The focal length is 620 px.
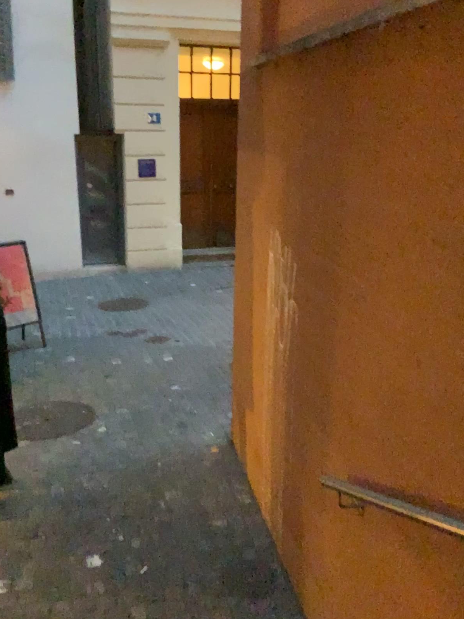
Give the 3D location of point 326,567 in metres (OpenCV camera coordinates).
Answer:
(0.38, 1.04, 2.54)

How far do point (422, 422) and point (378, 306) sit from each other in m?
0.41

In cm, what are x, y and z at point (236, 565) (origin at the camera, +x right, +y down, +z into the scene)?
(2, 130, 320)

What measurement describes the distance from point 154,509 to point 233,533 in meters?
0.50

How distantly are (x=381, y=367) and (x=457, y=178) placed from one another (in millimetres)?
680

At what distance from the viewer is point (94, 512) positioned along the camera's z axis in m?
3.59

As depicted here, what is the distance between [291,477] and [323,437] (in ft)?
1.92

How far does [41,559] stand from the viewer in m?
3.21

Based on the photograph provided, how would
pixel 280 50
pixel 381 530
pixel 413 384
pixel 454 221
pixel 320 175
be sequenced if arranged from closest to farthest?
1. pixel 454 221
2. pixel 413 384
3. pixel 381 530
4. pixel 320 175
5. pixel 280 50

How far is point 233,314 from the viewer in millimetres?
4040

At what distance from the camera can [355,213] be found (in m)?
2.10

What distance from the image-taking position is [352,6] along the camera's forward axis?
7.34ft

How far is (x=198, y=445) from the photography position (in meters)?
4.37

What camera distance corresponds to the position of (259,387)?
11.5 feet

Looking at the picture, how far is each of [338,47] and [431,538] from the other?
1.62m

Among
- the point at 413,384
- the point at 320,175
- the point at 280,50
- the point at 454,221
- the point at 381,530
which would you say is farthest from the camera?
the point at 280,50

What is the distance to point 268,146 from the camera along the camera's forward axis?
10.4 feet

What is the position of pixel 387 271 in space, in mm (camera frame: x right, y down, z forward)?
(473, -117, 1893)

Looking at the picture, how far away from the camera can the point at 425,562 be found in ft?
5.68

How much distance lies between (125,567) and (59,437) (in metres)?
1.50

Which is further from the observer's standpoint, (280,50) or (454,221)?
(280,50)

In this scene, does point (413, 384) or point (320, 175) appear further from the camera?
point (320, 175)
